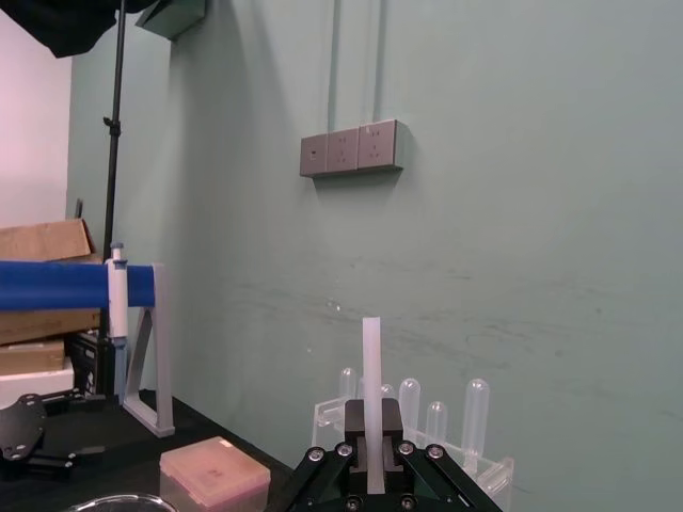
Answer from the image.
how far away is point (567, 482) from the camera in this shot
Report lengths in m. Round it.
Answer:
It's about 0.61 meters away.
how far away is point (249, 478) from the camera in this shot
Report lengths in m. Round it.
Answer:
It's about 0.48 meters away.
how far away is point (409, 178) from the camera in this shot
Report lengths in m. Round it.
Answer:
It's about 0.81 meters away.
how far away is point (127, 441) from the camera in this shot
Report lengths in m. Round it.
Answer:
It's about 0.65 meters away.
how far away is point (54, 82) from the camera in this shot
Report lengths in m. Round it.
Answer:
It's about 2.37 meters away.
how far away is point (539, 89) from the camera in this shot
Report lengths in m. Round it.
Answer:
It's about 0.65 meters away.
